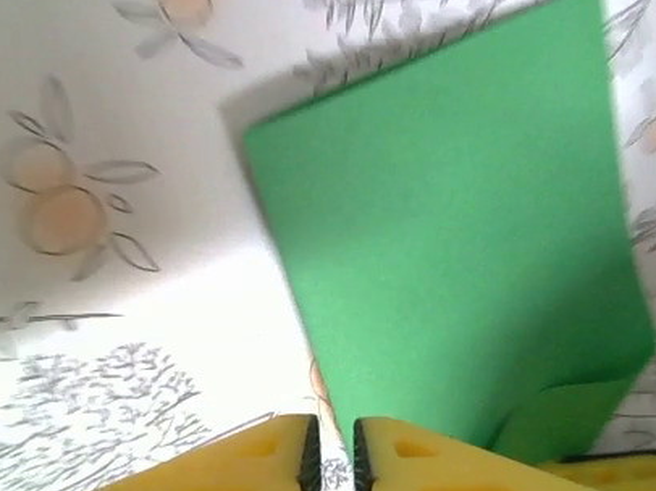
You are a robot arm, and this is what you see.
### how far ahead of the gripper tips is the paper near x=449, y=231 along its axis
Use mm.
Something like 59 millimetres.

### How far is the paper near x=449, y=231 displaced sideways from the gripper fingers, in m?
Probably 0.027 metres right.

